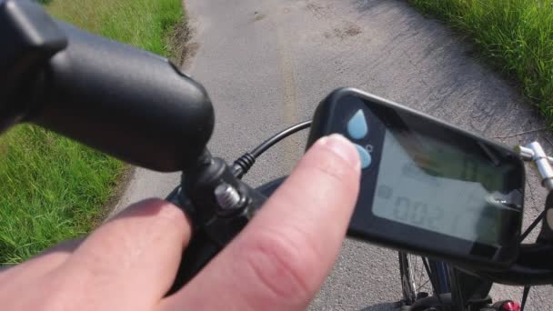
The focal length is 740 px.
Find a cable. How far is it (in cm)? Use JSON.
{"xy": [263, 147], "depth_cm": 35.7}
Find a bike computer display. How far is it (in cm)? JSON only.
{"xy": [428, 182], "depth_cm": 28.4}
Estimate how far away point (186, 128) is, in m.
0.235
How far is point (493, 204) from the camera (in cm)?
30.1
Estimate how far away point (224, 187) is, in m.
0.257
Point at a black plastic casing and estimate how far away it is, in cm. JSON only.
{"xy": [404, 232], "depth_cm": 26.7}
